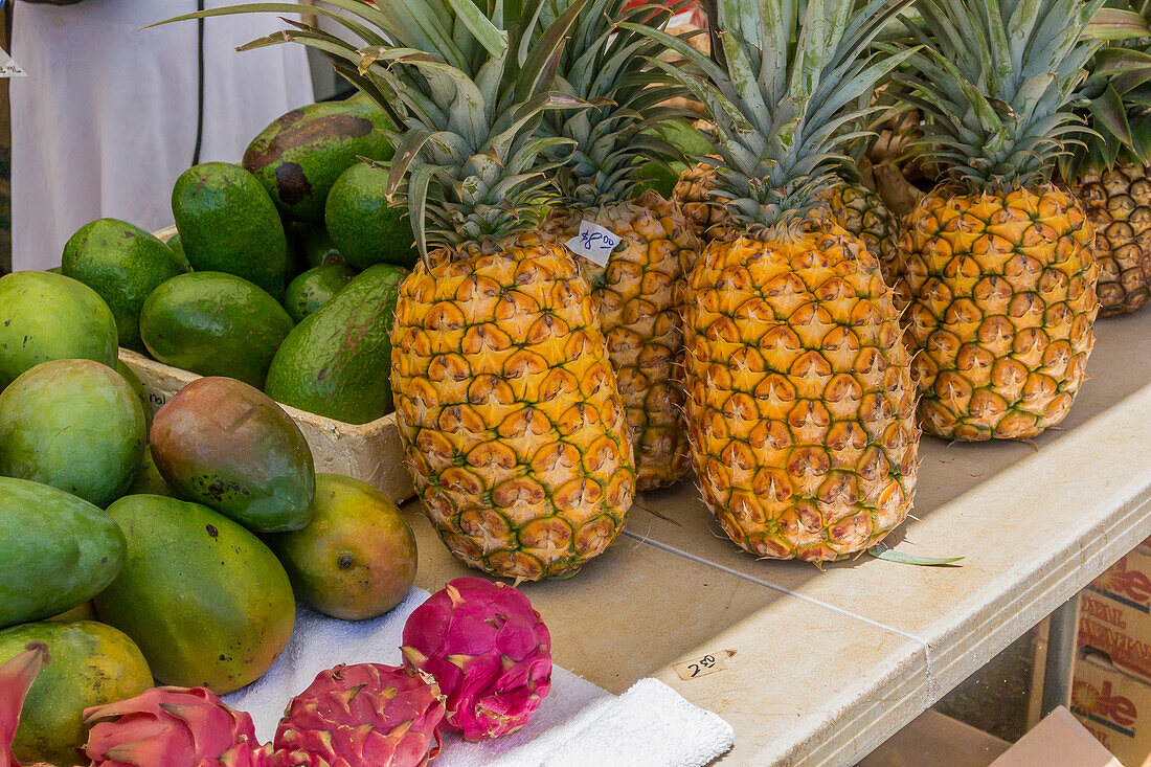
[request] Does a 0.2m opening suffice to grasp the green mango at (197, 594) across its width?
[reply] Yes.
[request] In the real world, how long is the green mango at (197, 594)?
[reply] Somewhere around 0.128m.
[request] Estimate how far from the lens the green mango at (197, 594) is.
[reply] Around 0.823m.
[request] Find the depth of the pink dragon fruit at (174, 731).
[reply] The depth is 0.720m.
